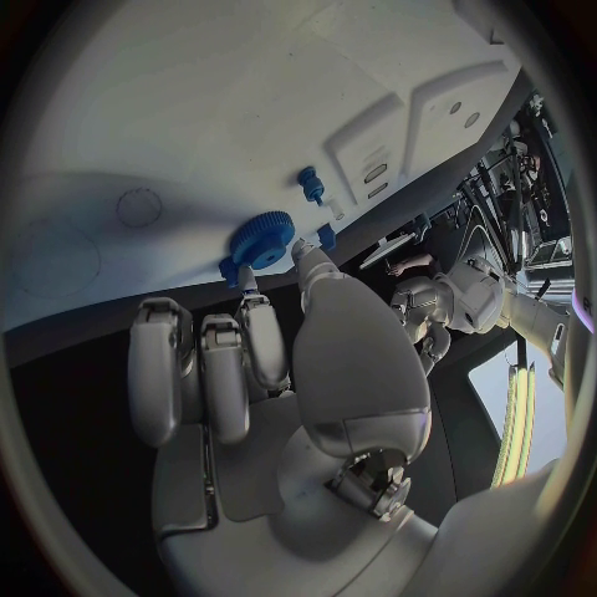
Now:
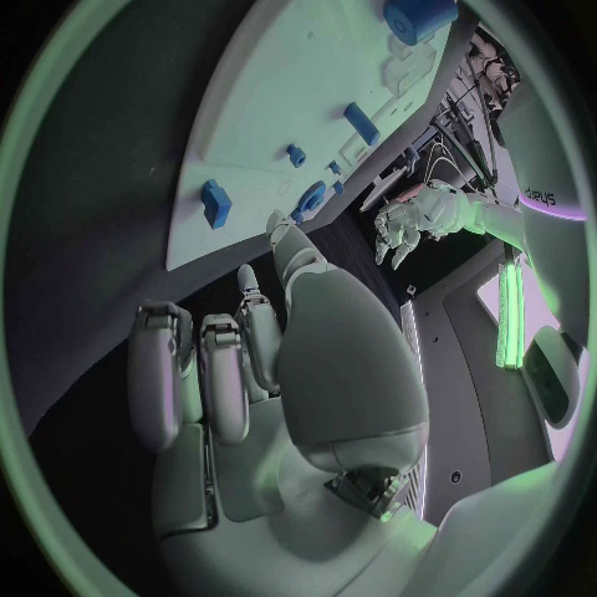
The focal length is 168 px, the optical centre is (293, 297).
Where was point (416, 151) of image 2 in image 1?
[428, 218]
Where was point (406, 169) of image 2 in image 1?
[414, 236]
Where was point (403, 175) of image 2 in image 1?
[410, 242]
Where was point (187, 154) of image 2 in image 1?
moved
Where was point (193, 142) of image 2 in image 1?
moved
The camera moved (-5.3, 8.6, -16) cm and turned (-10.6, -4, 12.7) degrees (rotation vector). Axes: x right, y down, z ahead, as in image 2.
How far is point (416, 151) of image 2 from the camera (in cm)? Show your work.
In image 1: (428, 218)
Lens distortion: too large to triangulate
Depth ≈ 91.4 cm
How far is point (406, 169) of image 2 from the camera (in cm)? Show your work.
In image 1: (414, 236)
Lens distortion: too large to triangulate
Depth ≈ 118.0 cm
